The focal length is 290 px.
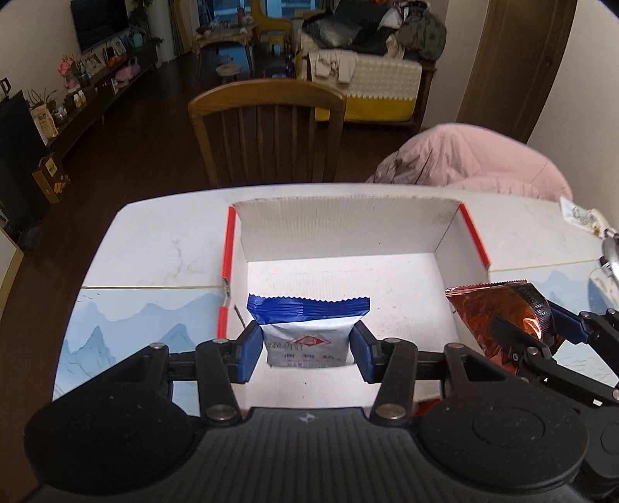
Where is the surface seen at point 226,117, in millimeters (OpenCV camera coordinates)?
(-253, -449, 820)

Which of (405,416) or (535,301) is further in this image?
(535,301)

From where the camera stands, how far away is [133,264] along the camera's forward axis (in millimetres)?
383

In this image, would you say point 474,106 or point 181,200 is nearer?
point 181,200

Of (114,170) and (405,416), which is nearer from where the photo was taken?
(405,416)

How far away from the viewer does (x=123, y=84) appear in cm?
237.6

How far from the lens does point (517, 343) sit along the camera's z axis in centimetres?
13.7

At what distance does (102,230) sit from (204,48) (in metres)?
2.331

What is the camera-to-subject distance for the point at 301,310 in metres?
0.142

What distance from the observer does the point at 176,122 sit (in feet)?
6.734

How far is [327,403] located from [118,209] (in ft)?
5.661

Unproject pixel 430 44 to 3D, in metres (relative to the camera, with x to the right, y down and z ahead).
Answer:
(0.777, -1.331, 1.310)

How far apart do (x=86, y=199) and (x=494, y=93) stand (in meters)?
3.106

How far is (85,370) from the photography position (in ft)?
0.935

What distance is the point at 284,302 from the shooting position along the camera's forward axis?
14.5 centimetres

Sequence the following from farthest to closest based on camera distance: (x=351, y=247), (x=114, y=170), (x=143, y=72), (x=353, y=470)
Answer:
(x=143, y=72) → (x=114, y=170) → (x=351, y=247) → (x=353, y=470)

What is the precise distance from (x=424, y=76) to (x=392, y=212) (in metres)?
1.754

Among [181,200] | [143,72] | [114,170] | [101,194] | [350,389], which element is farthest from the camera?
[143,72]

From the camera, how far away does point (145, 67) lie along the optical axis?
273.6 centimetres

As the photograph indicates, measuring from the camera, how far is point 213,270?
1.252ft

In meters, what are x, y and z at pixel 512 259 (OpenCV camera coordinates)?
(0.351, 0.002, 0.402)

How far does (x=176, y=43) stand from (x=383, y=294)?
4.708 metres

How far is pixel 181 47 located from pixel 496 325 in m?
4.838
